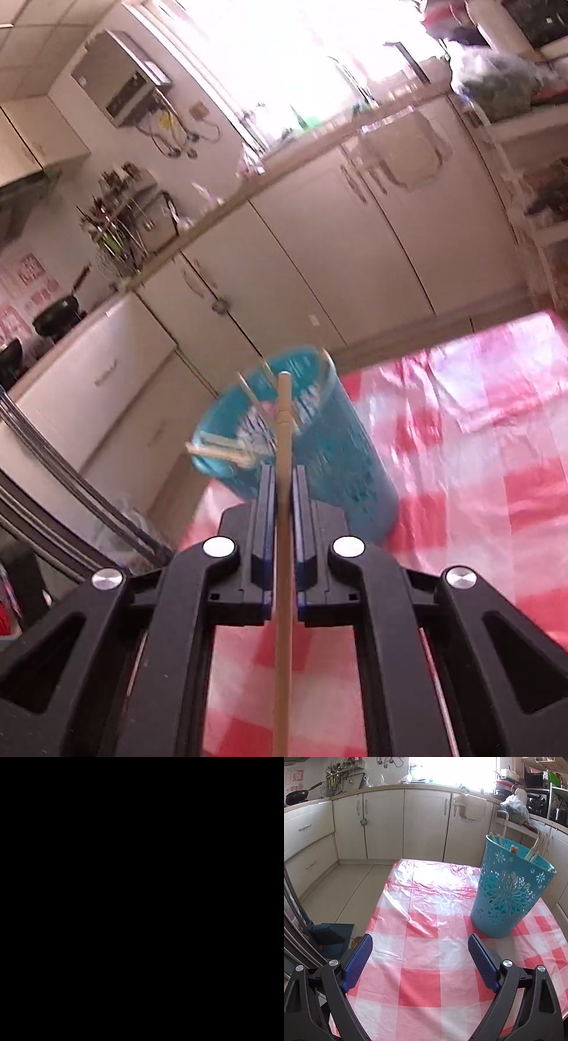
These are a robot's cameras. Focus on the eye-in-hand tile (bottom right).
How far is it from the red-and-white checked tablecloth @ (420, 932) over to the spot at (433, 904)? (in centimetres) A rough figure will do.
They're about 7 centimeters apart.

How far from the teal cut-out basket @ (508, 890) is the spot at (496, 824)? (in centimetres) A rough figure will do.
103 centimeters or so.

What is the depth value of the spot at (433, 904)? (in centimetres) A rough figure will do.
Estimated at 28 centimeters.

The spot at (496, 824) or the red-and-white checked tablecloth @ (420, 932), farther from camera?
That would be the spot at (496, 824).

What is the depth value of the teal cut-out basket @ (508, 890)? (in centimetres) A rough figure will do.
Estimated at 16 centimeters.

Which is farther out, the spot at (412, 982) or the spot at (369, 817)?
The more distant is the spot at (369, 817).

Tell me by how much the spot at (342, 880) is farther from the camera than the spot at (420, 943). (in centimetres) A rough figure will do.
83 centimeters.

For this image, determine the depth of the spot at (339, 867). (in centimetres) A rough figure will do.
The spot at (339, 867) sits about 120 centimeters away.

